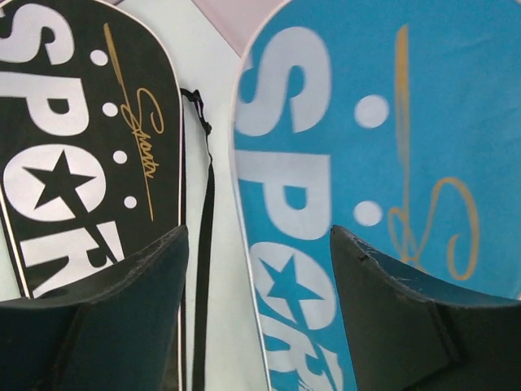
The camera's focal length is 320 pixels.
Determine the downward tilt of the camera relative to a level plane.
48 degrees
